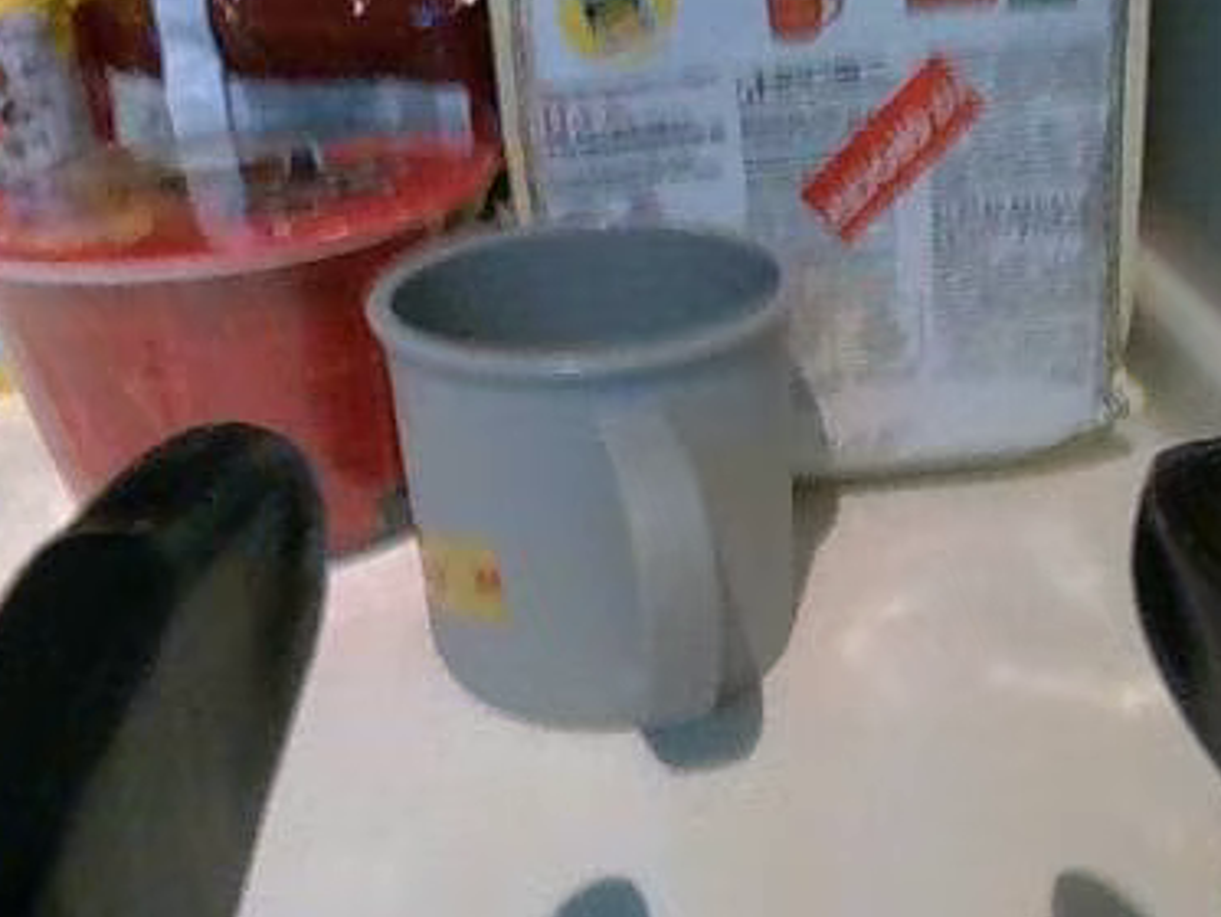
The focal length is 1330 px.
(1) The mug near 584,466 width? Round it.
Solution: 8 centimetres
